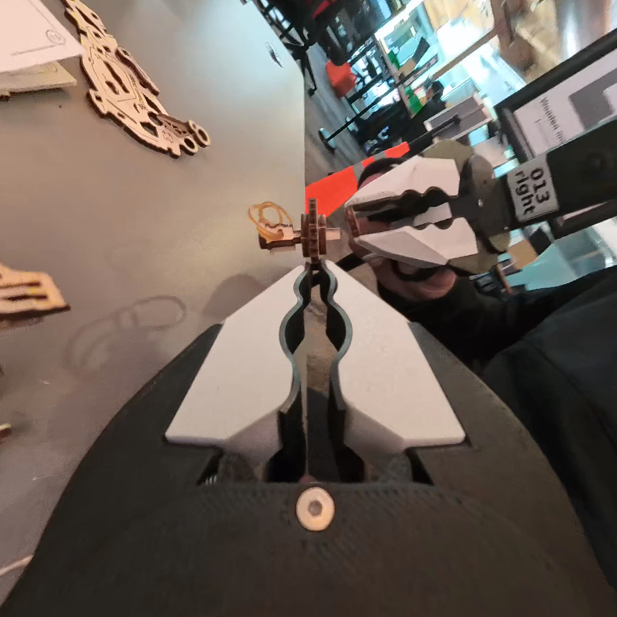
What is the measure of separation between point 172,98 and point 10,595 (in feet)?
0.840

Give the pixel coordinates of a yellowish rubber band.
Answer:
[268,212]

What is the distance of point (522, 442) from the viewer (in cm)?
6.3

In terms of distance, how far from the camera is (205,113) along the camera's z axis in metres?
0.236

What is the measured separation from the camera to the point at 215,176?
0.218 meters

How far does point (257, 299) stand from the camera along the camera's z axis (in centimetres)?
10.6

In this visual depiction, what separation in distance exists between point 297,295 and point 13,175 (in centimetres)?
12.1

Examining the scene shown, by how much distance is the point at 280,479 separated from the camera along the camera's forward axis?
168mm

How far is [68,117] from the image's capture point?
0.478 feet

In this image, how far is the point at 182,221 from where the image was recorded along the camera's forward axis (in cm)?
17.9

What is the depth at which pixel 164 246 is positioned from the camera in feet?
0.534

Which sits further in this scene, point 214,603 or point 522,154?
point 522,154

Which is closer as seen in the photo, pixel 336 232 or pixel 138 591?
pixel 138 591

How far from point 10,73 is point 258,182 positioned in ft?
0.514

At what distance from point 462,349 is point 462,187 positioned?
0.185 m

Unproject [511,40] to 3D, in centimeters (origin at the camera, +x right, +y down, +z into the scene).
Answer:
(323.3, -429.6, 460.9)

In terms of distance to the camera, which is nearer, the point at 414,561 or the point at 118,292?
the point at 414,561

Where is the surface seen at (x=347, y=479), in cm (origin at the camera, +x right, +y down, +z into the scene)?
(3.0, 13.4, 24.8)
